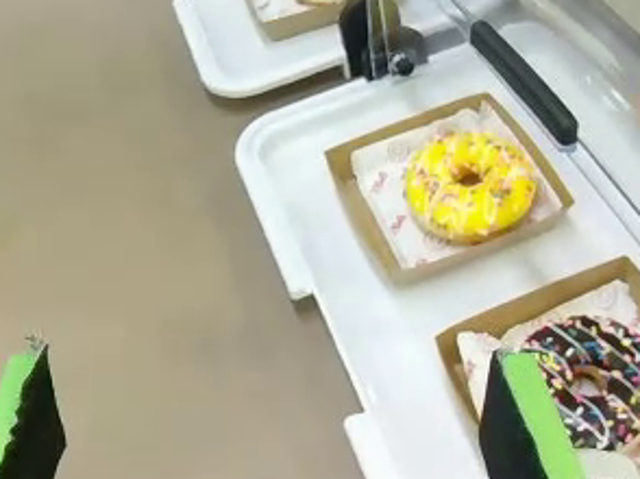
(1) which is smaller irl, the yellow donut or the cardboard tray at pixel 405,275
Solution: yellow donut
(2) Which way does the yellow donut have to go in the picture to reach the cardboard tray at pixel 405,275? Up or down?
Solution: down
